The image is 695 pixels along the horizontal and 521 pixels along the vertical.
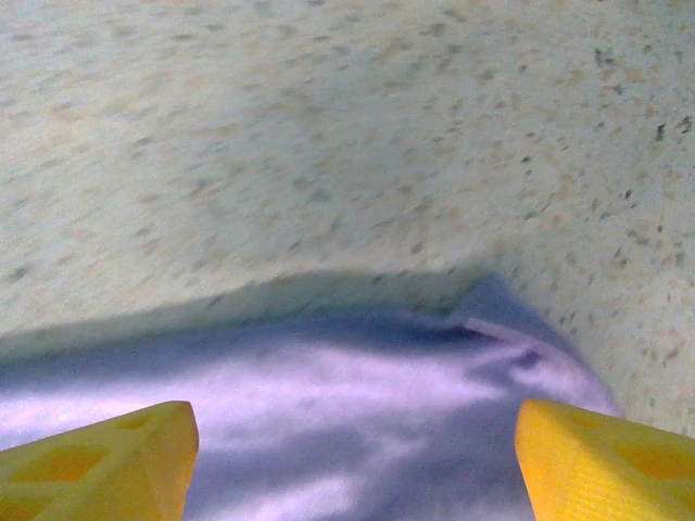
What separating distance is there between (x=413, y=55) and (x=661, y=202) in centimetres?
8.0

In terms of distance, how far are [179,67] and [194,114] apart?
0.013m

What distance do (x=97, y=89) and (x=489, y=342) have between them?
137mm

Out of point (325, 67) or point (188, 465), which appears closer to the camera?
point (188, 465)

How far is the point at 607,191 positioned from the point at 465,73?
2.02 inches

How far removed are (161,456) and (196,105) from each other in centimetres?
9.3

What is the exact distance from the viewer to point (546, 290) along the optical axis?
12.4cm

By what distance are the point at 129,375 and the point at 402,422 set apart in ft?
0.296

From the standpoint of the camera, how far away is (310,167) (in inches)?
4.83

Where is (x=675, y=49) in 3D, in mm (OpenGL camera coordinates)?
(85, 56, -110)

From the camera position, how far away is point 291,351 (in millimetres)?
133

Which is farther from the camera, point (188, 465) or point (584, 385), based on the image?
point (584, 385)

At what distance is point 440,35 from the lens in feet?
0.373

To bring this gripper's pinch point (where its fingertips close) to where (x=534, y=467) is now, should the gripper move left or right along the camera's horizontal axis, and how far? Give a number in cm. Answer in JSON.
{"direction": "right", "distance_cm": 3.6}

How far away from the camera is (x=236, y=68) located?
0.119 metres

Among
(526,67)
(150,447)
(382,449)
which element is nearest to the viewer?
(150,447)

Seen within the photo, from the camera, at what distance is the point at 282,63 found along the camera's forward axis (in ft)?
0.388

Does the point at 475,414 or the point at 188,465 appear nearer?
the point at 188,465

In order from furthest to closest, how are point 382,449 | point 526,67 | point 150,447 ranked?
1. point 382,449
2. point 526,67
3. point 150,447

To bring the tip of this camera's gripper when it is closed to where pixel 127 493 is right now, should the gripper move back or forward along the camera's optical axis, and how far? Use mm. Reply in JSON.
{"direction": "back", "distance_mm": 25}

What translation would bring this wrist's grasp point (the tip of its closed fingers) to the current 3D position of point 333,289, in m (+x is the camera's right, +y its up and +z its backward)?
(-0.006, 0.027, -0.036)

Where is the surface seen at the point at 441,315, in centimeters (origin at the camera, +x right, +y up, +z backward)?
(2.8, -1.5, -12.7)

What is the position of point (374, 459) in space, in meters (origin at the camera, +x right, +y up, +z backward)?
(0.008, -0.063, -0.137)

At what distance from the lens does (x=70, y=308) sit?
137 mm

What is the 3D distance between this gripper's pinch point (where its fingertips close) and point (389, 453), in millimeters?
52

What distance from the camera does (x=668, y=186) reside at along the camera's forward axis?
4.56 inches

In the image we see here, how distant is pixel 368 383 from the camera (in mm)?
132
